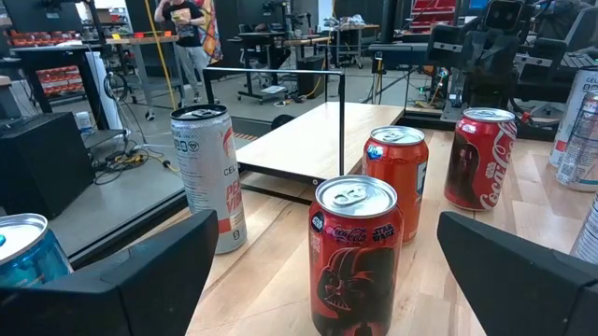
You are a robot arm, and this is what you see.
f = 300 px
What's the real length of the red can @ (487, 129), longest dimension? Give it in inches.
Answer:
Estimated 5.0 in.
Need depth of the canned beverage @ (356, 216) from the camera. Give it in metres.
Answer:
Somewhere near 0.182 m.
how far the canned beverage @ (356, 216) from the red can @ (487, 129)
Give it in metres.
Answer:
approx 0.249 m
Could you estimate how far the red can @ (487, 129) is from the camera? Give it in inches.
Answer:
13.4 in, roughly.
